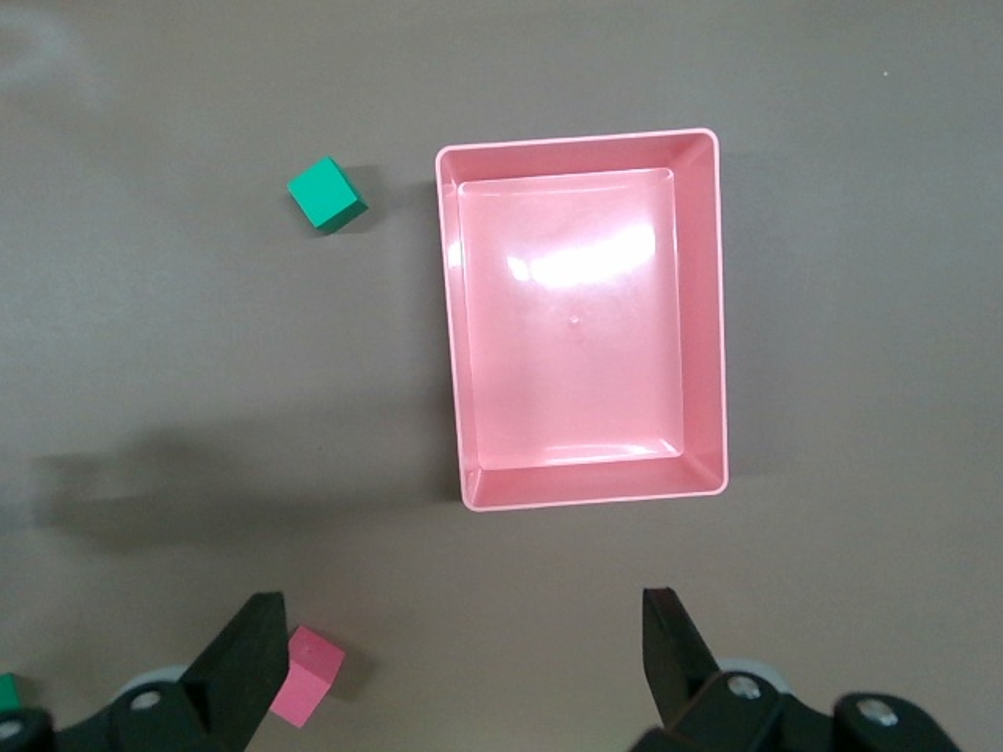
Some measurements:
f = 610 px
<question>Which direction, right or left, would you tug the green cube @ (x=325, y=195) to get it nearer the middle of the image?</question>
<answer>right</answer>
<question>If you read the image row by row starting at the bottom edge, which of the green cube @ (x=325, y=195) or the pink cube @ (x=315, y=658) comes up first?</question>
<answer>the pink cube</answer>
